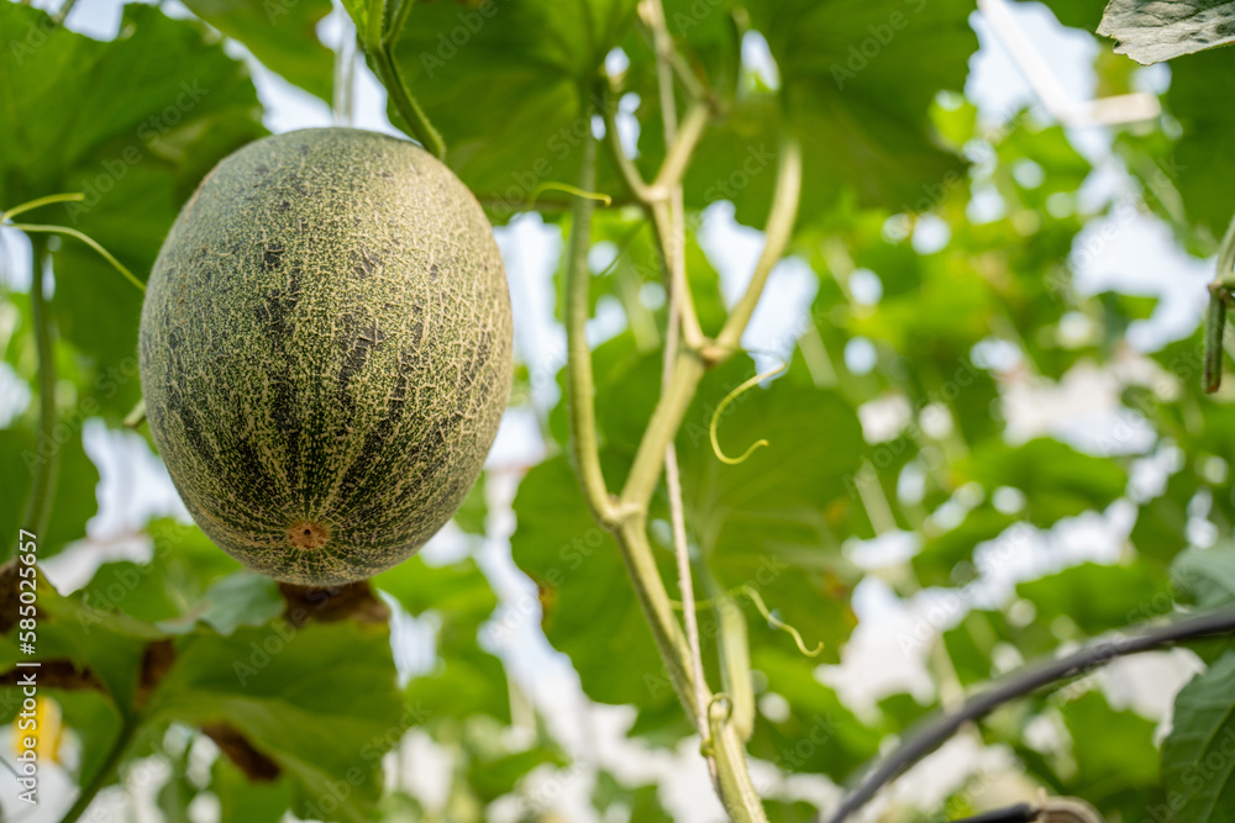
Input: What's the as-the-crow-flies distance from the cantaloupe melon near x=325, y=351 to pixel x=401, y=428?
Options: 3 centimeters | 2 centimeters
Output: 3 centimeters
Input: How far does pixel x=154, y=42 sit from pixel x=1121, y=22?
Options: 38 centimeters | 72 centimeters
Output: 38 centimeters
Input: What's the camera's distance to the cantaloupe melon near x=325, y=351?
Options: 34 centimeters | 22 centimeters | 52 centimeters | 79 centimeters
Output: 34 centimeters
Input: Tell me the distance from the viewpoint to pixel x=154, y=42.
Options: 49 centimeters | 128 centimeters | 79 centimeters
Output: 49 centimeters
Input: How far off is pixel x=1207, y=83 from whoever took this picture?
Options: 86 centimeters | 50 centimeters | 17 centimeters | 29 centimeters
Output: 50 centimeters
